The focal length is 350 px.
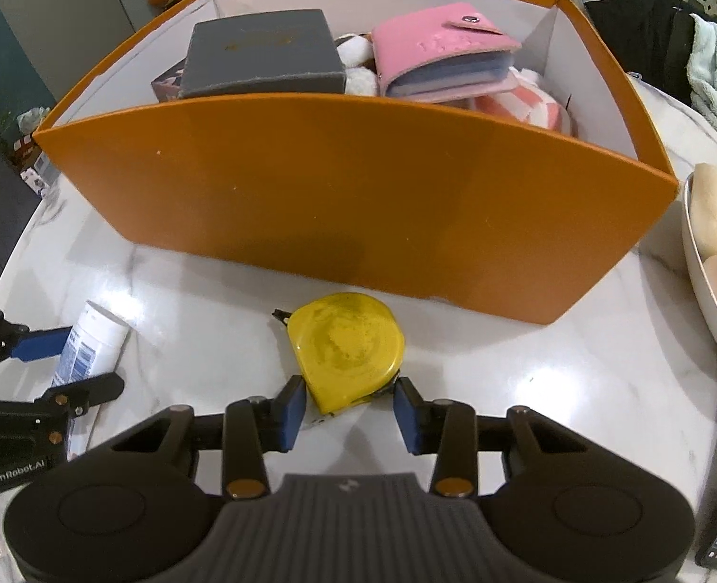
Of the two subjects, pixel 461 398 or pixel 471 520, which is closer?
pixel 471 520

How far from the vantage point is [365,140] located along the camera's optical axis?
9.7cm

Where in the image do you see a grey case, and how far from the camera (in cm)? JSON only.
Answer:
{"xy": [262, 50], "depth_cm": 13.6}

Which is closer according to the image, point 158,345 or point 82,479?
point 82,479

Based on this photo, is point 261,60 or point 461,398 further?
point 461,398

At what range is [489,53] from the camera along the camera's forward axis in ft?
0.436

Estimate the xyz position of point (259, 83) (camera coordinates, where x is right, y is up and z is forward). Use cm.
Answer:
(-4.2, 9.0, 12.9)

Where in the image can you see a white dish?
(704, 287)

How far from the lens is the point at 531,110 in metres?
0.149

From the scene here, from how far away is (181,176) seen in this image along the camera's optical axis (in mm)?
133

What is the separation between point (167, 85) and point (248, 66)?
87mm

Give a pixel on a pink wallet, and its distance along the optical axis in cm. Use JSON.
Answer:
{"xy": [443, 47], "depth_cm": 13.8}

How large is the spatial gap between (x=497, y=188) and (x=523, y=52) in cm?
22.4

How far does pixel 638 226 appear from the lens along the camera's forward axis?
0.089 m

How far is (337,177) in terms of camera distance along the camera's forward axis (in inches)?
4.51

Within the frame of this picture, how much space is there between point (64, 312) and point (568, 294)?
330mm

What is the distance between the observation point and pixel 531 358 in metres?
0.168

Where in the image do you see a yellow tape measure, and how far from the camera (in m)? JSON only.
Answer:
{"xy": [348, 347], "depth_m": 0.136}

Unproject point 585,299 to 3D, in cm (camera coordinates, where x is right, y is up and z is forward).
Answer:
(13.6, -0.4, 18.0)

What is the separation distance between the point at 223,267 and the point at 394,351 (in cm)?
12.6

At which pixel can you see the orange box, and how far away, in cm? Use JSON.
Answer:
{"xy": [357, 204], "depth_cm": 12.5}

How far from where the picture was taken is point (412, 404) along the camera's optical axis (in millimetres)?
100
